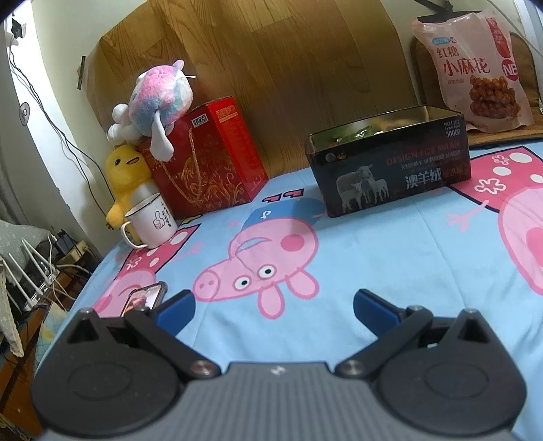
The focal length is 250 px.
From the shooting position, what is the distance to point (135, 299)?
30.3 centimetres

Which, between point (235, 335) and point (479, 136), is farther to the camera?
point (479, 136)

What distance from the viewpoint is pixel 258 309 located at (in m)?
0.23

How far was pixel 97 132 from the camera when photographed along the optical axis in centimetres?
56.2

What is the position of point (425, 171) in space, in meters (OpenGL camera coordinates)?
(0.171, 0.071, -0.253)

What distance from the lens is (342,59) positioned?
0.38 metres

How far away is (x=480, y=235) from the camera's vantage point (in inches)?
6.98

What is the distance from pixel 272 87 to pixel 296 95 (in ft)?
0.17

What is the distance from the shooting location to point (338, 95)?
435mm

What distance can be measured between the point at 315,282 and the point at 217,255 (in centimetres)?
16.0

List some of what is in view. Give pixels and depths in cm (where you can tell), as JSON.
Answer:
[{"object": "open black tin box", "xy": [390, 163], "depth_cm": 25.4}, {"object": "yellow duck plush", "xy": [124, 180], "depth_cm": 45.7}, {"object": "white mug", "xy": [153, 224], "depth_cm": 43.9}, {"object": "pink snack bag", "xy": [475, 68]}, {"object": "pastel plush toy", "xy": [156, 102], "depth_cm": 37.1}, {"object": "phone", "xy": [143, 299], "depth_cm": 29.7}]

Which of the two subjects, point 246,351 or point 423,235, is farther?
point 423,235

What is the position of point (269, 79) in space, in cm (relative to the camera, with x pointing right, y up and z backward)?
(-1.6, 30.6, -43.6)

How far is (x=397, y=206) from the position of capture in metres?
0.27

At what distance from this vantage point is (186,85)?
16.23 inches

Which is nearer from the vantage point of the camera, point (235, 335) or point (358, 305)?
point (358, 305)

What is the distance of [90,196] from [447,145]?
2.930 feet

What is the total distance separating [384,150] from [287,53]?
0.31 metres
